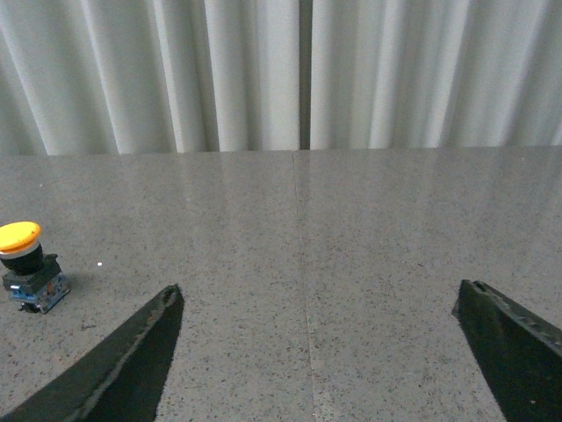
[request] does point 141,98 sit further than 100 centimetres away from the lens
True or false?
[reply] false
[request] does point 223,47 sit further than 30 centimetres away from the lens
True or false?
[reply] true
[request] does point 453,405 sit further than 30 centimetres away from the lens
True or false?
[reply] false
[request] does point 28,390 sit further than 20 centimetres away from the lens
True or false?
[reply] true
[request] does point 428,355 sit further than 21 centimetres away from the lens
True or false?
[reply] true
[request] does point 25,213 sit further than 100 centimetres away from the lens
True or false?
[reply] false
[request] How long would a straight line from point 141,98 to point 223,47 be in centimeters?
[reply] 19.5 centimetres
